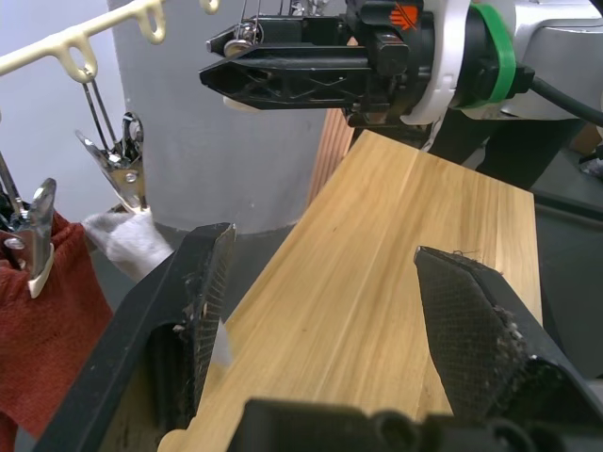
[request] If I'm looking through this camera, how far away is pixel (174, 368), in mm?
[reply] 66 mm
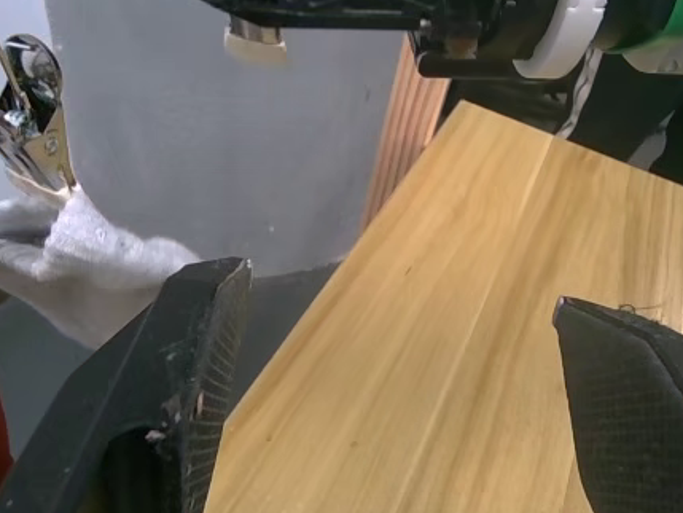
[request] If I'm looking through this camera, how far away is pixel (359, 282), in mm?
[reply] 406 mm
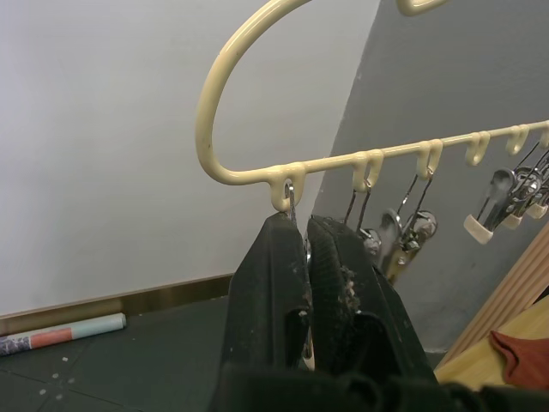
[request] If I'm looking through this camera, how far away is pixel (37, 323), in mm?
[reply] 887 mm
